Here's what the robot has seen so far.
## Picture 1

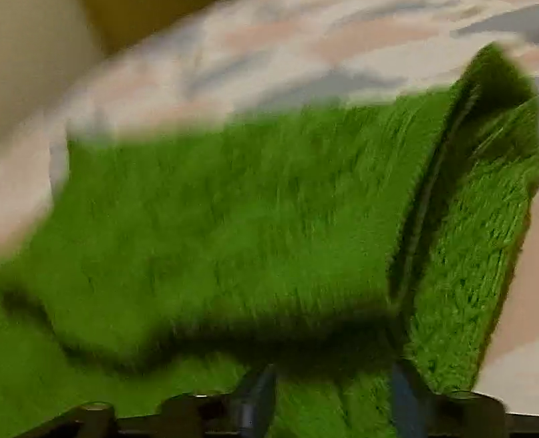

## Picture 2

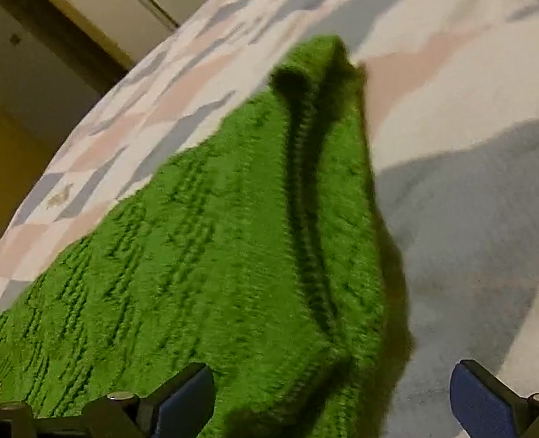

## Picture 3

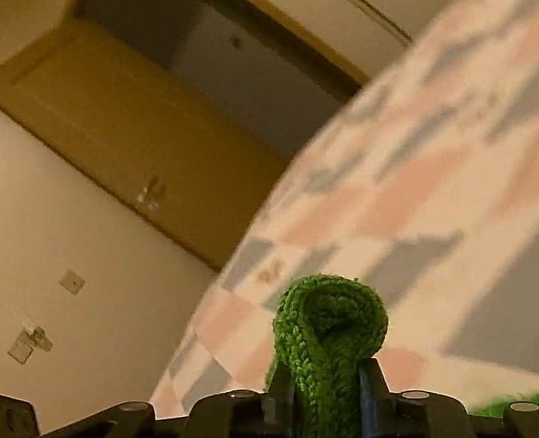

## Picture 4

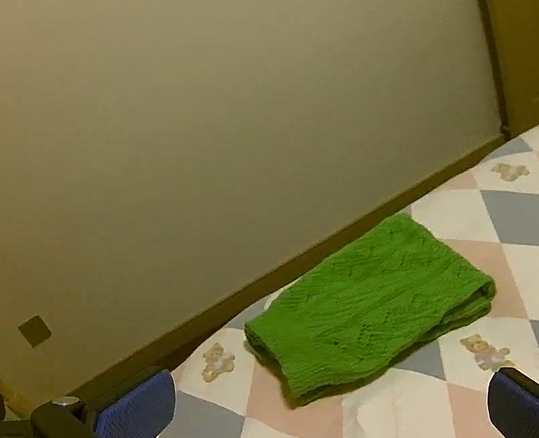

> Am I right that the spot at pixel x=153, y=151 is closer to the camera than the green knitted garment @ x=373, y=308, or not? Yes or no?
no
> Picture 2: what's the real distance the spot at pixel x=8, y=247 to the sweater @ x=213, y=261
about 91.0 cm
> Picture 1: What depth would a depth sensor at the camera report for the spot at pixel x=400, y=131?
about 21.4 cm
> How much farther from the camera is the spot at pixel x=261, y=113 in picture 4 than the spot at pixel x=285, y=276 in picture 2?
131.9 cm
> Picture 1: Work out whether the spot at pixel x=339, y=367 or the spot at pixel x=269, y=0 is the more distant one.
the spot at pixel x=269, y=0
